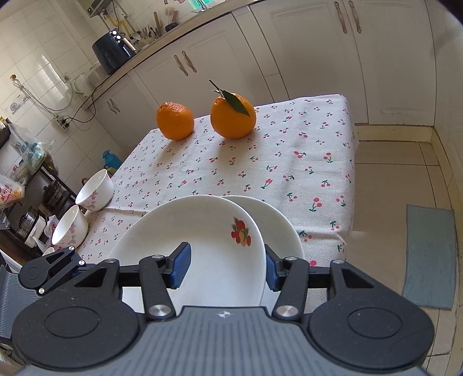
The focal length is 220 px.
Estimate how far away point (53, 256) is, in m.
0.189
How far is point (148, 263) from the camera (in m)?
0.090
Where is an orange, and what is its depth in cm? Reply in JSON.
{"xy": [174, 118], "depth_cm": 43.3}
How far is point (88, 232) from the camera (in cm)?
42.0
